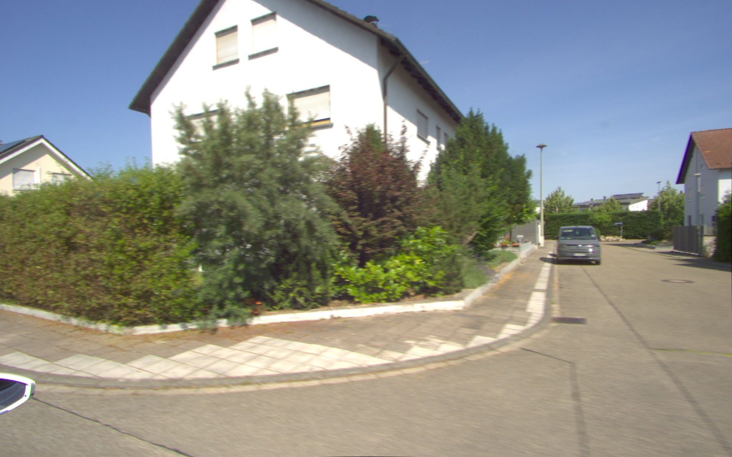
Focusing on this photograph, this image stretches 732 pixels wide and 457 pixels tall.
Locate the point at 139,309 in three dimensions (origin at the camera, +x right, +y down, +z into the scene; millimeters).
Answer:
(-3555, 1124, 5869)

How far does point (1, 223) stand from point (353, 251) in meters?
6.63

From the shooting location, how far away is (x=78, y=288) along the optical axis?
5425 millimetres

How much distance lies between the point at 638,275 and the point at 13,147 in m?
34.8

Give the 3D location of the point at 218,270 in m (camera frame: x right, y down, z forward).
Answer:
(-2.28, 0.52, 5.75)

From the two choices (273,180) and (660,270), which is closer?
(273,180)

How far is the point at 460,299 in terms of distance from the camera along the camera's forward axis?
7293 millimetres

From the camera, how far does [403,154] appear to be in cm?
791

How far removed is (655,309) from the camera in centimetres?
745

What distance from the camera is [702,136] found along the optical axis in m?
37.3

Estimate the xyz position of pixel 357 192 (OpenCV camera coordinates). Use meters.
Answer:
(-0.18, -0.79, 7.19)

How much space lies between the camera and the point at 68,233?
547 centimetres

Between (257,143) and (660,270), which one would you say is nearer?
(257,143)

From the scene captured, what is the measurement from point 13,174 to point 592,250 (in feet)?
110

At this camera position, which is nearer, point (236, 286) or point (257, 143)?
point (257, 143)

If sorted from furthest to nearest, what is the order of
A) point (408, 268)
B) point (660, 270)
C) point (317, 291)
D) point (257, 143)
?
point (660, 270)
point (408, 268)
point (317, 291)
point (257, 143)

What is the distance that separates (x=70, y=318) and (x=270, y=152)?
431cm

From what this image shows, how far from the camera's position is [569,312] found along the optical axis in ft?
24.1

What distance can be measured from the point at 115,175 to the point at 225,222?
1535 mm

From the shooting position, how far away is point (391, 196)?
7.36 metres

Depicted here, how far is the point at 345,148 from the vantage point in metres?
7.08

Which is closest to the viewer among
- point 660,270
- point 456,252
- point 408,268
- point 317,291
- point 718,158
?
point 317,291

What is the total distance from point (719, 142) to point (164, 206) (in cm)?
4833
